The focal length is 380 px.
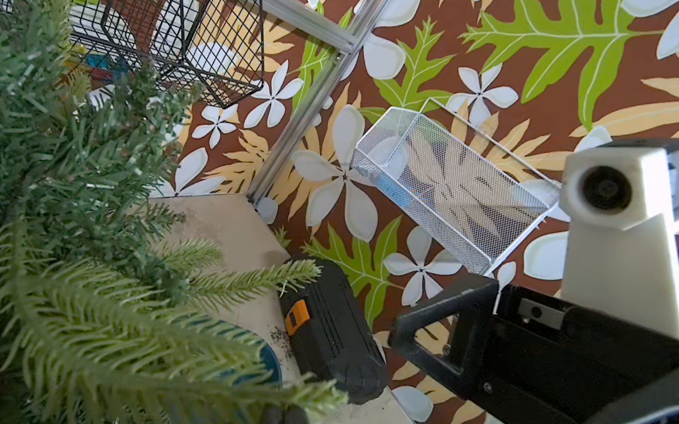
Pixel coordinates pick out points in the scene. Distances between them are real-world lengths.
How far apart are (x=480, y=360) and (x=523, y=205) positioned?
18.89 inches

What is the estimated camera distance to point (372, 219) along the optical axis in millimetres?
797

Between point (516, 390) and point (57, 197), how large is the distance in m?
0.238

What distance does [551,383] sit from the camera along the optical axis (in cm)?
21.3

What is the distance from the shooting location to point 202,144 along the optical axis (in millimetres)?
691

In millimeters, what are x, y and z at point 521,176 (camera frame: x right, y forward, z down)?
(281, 657, -53)

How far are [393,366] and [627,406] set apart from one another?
70.6cm

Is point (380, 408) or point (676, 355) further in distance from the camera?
point (380, 408)

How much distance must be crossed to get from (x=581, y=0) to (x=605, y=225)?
21.52 inches

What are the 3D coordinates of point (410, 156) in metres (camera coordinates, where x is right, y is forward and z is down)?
(0.127, 0.747, -0.098)

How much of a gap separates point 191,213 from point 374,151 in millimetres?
364

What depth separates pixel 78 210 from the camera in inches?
5.49

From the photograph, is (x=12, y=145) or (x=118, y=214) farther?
(x=118, y=214)

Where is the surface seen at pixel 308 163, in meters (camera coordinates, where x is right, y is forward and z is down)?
(-0.076, 0.871, -0.103)

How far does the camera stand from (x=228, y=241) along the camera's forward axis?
72.4 cm

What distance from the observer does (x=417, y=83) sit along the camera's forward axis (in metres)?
0.732

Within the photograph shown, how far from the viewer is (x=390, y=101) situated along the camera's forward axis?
0.761 meters

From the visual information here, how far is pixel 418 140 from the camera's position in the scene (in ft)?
2.419

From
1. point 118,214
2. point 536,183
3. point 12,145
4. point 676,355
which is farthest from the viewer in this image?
point 536,183

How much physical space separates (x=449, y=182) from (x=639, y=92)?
26.7cm

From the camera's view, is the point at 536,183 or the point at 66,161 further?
the point at 536,183

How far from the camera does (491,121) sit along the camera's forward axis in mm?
674

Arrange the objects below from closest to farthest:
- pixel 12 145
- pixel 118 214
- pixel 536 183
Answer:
pixel 12 145
pixel 118 214
pixel 536 183
